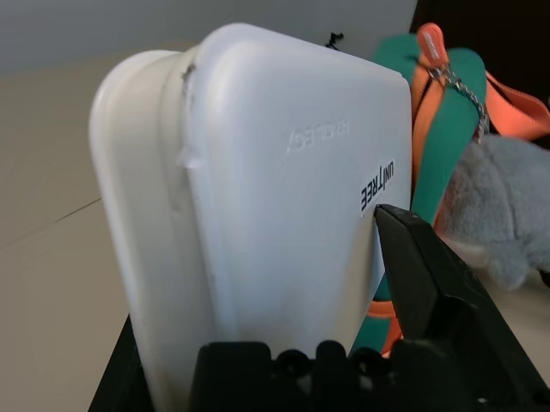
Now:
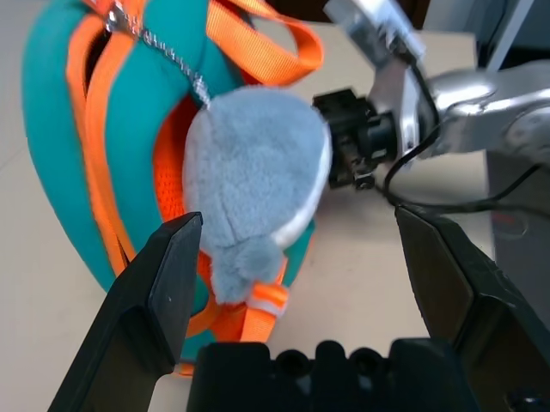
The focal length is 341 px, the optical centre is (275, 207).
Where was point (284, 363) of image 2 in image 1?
on the gripper
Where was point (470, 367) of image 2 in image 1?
on the gripper
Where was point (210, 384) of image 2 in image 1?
on the gripper
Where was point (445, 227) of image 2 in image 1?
on the gripper
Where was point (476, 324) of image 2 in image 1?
on the gripper
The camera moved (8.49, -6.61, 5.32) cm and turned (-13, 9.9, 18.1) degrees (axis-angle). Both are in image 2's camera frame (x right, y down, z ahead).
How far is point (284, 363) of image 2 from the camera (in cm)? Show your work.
Same point in image 1: it moves with the camera, so can't triangulate
Depth ≈ 6.7 cm
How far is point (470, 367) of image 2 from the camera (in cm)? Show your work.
Same point in image 1: it moves with the camera, so can't triangulate
Depth ≈ 8.2 cm
